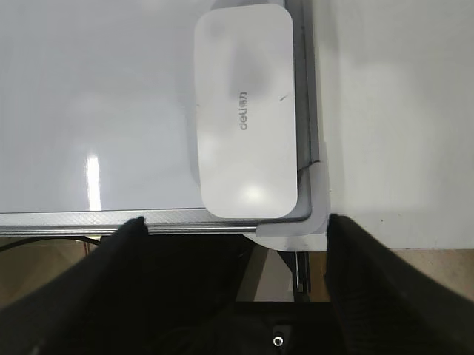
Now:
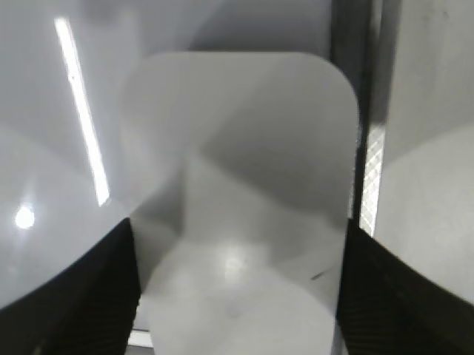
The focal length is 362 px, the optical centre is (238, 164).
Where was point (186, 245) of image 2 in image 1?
[219, 91]
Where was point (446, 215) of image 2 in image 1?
[355, 108]
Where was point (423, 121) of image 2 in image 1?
[333, 56]
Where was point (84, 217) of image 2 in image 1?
[157, 126]
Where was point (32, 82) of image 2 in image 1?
[146, 49]
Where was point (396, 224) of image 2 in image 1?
[331, 117]
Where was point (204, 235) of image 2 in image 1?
[227, 85]
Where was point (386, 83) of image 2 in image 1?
[312, 37]
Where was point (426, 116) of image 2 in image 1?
[334, 53]
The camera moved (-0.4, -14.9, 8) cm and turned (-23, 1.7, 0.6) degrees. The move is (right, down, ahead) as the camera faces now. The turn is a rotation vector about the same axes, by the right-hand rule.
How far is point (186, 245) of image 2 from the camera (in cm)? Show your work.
Same point in image 1: (219, 91)
Lens distortion: small
Without the rotation = (219, 91) rotated by (23, -1.7, -0.6) degrees = (202, -84)
Shift in y = -84 − 245 = -329 px
Pixels from centre = -84 − 164 = -248 px
Depth = (focal length × move down − pixels from centre × move ahead) ÷ shift = (362 × (-14.9) − (-248) × 8) ÷ (-329) = (-5393.8 − (-1984)) ÷ (-329) = -3409.8 ÷ (-329) = 10.4 cm
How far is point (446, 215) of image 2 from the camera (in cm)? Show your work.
Same point in image 1: (355, 108)
Lens distortion: small
Without the rotation = (355, 108) rotated by (23, -1.7, -0.6) degrees = (360, -60)
Shift in y = -60 − 215 = -275 px
Pixels from centre = -60 − 164 = -224 px
Depth = (focal length × move down − pixels from centre × move ahead) ÷ shift = (362 × (-14.9) − (-224) × 8) ÷ (-275) = (-5393.8 − (-1792)) ÷ (-275) = -3601.8 ÷ (-275) = 13.1 cm
